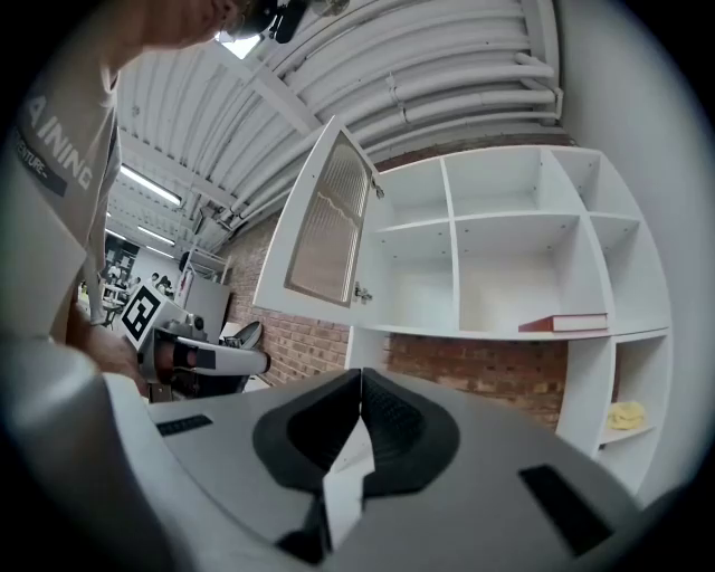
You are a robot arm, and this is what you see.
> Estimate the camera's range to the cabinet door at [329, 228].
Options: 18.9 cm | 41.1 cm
41.1 cm
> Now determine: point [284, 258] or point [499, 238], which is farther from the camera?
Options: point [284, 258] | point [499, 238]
point [499, 238]
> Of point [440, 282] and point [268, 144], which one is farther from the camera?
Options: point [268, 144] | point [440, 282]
point [268, 144]
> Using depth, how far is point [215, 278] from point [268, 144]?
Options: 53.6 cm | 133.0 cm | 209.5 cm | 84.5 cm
209.5 cm
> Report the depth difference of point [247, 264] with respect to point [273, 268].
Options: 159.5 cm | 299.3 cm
159.5 cm
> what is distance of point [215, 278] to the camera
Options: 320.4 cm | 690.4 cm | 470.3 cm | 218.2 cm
218.2 cm
